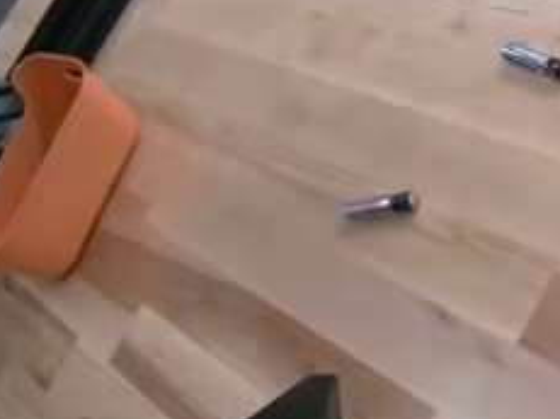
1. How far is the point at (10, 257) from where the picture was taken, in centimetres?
approx. 55.9 cm
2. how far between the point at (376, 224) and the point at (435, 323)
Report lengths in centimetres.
approx. 7.3 cm
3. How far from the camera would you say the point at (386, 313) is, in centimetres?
approx. 40.2 cm
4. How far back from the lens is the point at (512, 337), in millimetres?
approx. 350 mm
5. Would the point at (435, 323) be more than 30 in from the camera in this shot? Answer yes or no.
no
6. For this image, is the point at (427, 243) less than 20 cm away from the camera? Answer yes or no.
no
